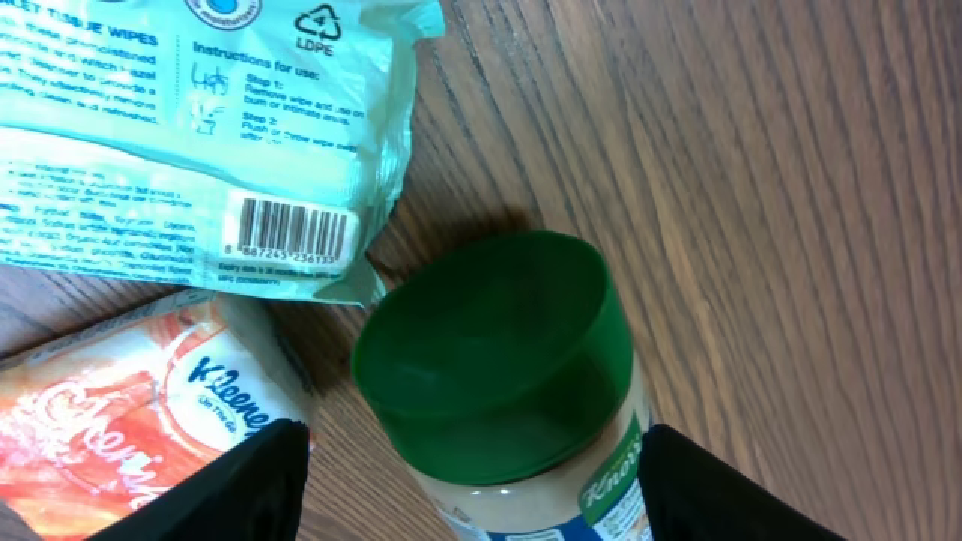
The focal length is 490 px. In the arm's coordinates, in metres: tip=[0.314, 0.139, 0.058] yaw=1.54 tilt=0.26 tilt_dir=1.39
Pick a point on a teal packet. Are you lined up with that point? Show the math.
Teal packet: at (205, 114)
Going straight down, the gripper lands at: (469, 430)
Offset right in the image ≈ -0.045 m
Offset up in the image ≈ 0.058 m
Image right, in the arm's axes = (cos(yaw), sin(yaw)) = (cos(1.54), sin(1.54)) = (0.031, 1.000)
Image up, in the arm's axes = (-sin(yaw), cos(yaw)) = (-1.000, 0.031)
Move = offset right * image right + offset up * image up = -0.045 * (0.031, 1.000) + 0.058 * (-1.000, 0.031) = (-0.059, -0.043) m
Goal = tip + move = (0.314, 0.139) + (-0.059, -0.043) = (0.255, 0.096) m
Length of the move = sqrt((-0.059)^2 + (-0.043)^2) = 0.073 m
Lined up (within 0.02 m)? 0.073 >= 0.02, so no
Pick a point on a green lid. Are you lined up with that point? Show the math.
Green lid: at (492, 359)
Going straight down, the gripper lands at: (469, 430)
Offset right in the image ≈ 0.008 m
Offset up in the image ≈ 0.009 m
Image right, in the arm's axes = (cos(yaw), sin(yaw)) = (cos(1.54), sin(1.54)) = (0.031, 1.000)
Image up, in the arm's axes = (-sin(yaw), cos(yaw)) = (-1.000, 0.031)
Move = offset right * image right + offset up * image up = 0.008 * (0.031, 1.000) + 0.009 * (-1.000, 0.031) = (-0.009, 0.008) m
Goal = tip + move = (0.314, 0.139) + (-0.009, 0.008) = (0.305, 0.147) m
Length of the move = sqrt((-0.009)^2 + 0.008^2) = 0.012 m
Lined up (within 0.02 m)? 0.012 < 0.02, so yes
